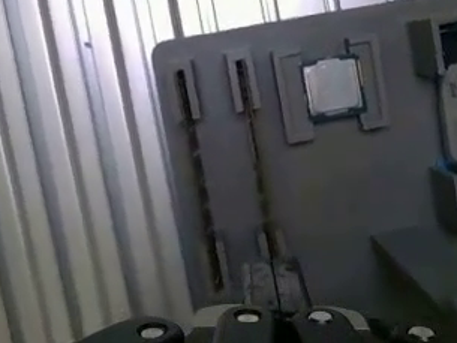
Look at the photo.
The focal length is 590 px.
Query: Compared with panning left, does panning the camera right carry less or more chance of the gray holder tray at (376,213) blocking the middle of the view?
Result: more
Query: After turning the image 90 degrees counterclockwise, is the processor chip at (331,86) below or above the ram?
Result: above
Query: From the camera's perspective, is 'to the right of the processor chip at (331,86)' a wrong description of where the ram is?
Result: yes
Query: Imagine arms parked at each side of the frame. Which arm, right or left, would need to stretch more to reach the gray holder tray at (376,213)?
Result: left
